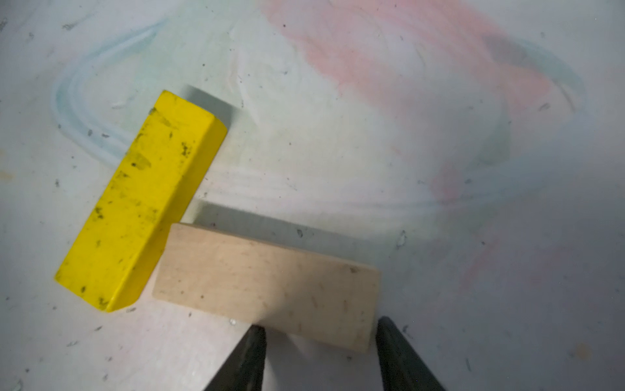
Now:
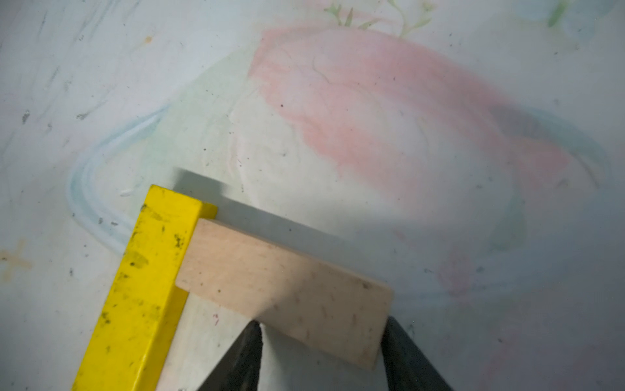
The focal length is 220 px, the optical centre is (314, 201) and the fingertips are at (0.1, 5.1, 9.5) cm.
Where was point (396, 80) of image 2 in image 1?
[397, 7]
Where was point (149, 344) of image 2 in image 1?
[142, 245]
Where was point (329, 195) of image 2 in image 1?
[329, 112]
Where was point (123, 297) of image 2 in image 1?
[120, 195]
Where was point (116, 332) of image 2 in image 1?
[108, 228]
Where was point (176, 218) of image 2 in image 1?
[185, 126]
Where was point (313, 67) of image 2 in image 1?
out of view
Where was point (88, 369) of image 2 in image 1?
[75, 260]
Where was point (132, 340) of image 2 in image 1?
[124, 237]
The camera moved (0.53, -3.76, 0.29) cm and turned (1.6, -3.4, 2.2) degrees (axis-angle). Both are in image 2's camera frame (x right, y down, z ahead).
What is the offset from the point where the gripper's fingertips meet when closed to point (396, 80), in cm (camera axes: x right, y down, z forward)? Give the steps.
Same point in image 1: (397, 7)
Lens distortion: small
With the camera's turn undone = (397, 7) rotated by (-1.6, 3.4, -2.2) degrees = (403, 10)
Parallax in y = 10 - 80 = -70 px
Pixels from centre = 10 - 201 = -191 px
Depth = (focal length * move down - pixels from centre * move ahead) / parallax = (220 * (-3.76) - (-191) * 0.29) / (-70) = (-827.2 - (-55.39)) / (-70) = -771.81 / (-70) = 11.0 cm
Right of the camera ≈ 4.1 cm
Down from the camera ≈ -5.7 cm
From the fingertips = (right, down, depth) - fingertips = (4.1, -5.7, 11.0) - (0.1, 5.1, 9.5) = (4.0, -10.8, 1.5) cm
Is that point where the fingertips would close? no
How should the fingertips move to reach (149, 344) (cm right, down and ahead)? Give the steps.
Same point in image 1: (142, 245)
Lens distortion: small
With the camera's turn undone = (142, 245) rotated by (-1.6, 3.4, -2.2) degrees = (163, 256)
Parallax in y = 256 - 344 = -88 px
Pixels from centre = 256 - 201 = 55 px
Depth = (focal length * move down - pixels from centre * move ahead) / parallax = (220 * (-3.76) - 55 * 0.29) / (-88) = (-827.2 - 15.95) / (-88) = -843.15 / (-88) = 9.6 cm
Right of the camera ≈ -7.2 cm
Down from the camera ≈ 5.8 cm
From the fingertips = (right, down, depth) - fingertips = (-7.2, 5.8, 9.6) - (0.1, 5.1, 9.5) = (-7.3, 0.7, 0.1) cm
Is that point where the fingertips would close? no
